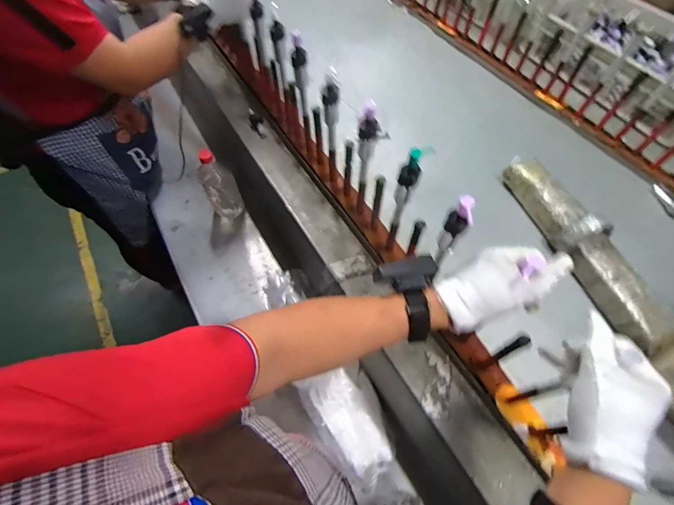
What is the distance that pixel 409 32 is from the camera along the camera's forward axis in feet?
3.372

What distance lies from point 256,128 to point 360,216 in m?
0.355

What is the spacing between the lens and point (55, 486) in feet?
0.492

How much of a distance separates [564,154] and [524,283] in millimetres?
737

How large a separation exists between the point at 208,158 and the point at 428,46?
2.448ft

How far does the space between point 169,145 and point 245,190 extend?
52.6 cm

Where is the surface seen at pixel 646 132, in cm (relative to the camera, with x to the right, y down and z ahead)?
(69.1, -26.9, 75.2)

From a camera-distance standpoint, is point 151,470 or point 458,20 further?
point 458,20

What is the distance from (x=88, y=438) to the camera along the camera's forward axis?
165 millimetres

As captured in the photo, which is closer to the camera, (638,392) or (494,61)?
(638,392)

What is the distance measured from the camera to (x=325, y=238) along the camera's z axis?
2.172ft

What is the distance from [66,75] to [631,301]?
3.449 ft

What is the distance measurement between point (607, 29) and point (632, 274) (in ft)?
2.993

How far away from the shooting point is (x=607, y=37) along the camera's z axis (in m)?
1.029

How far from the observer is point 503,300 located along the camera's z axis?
35.1 centimetres

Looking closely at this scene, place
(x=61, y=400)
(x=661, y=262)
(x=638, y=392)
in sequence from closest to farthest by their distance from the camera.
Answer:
1. (x=61, y=400)
2. (x=638, y=392)
3. (x=661, y=262)

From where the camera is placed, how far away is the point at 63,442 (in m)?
0.158

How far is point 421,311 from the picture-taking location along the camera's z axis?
0.365 m

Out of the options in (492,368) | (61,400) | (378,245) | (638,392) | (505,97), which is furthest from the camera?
(505,97)

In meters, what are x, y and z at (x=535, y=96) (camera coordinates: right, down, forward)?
(0.536, -0.420, 0.908)

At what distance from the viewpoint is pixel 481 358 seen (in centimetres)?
52.3

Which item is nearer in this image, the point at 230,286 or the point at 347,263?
the point at 347,263

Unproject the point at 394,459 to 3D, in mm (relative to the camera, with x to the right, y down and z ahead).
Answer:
(106, 386, 627)
